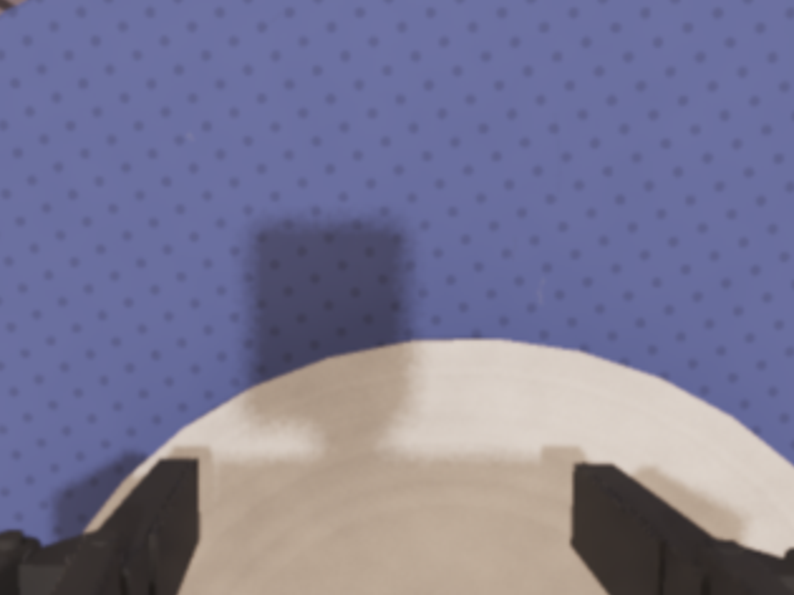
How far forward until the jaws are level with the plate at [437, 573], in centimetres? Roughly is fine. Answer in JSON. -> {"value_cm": 4}
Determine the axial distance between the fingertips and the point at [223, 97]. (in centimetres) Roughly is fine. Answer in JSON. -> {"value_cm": 4}
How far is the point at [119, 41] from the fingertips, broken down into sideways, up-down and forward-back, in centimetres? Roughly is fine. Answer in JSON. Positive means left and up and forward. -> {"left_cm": 7, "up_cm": 11, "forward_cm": 4}
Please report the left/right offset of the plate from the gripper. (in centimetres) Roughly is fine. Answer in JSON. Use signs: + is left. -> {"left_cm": -2}
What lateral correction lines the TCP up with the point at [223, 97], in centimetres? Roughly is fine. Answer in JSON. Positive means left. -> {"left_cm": 4}
